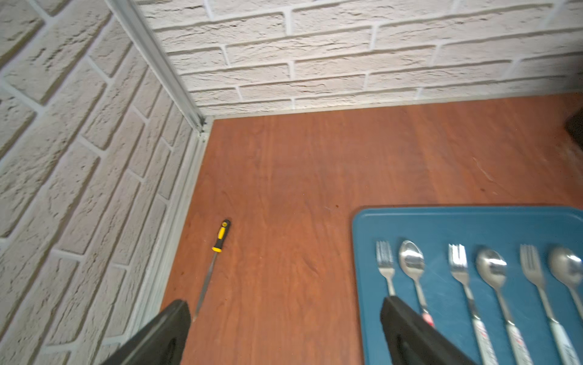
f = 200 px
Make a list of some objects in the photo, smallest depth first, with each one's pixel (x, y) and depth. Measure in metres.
silver spoon: [491, 266], 0.329 m
silver fork: [458, 260], 0.343 m
silver spoon: [411, 260], 0.345 m
blue tray: [502, 229], 0.356 m
silver fork: [384, 258], 0.356 m
yellow black screwdriver: [224, 228], 0.421 m

